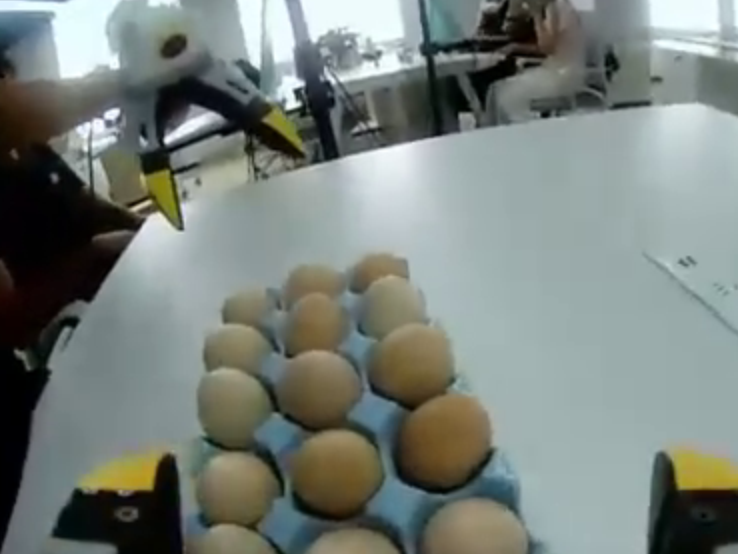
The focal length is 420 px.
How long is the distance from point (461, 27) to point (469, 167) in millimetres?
1402

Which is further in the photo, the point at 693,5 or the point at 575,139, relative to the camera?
the point at 693,5

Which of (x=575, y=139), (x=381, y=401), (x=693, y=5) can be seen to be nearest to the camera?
(x=381, y=401)

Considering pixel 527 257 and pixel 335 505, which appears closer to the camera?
pixel 335 505

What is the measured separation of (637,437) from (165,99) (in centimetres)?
40.7

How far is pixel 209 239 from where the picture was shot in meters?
0.491

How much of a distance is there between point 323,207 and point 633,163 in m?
0.410

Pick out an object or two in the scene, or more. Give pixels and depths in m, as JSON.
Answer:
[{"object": "egg tray", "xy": [511, 483], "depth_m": 0.145}]

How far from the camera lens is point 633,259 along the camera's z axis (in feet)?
0.958

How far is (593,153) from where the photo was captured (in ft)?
1.683

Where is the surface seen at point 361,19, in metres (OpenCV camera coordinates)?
(-0.136, -2.459, 3.487)

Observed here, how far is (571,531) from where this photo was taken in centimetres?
14.1

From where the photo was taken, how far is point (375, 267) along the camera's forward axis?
27.3cm

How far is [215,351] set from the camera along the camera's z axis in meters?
0.227

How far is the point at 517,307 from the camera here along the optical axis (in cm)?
27.6

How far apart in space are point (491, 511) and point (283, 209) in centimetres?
45.6

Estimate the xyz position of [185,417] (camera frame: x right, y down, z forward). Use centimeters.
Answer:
(-12.2, 9.1, 24.7)

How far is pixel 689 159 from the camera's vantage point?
44.9 cm
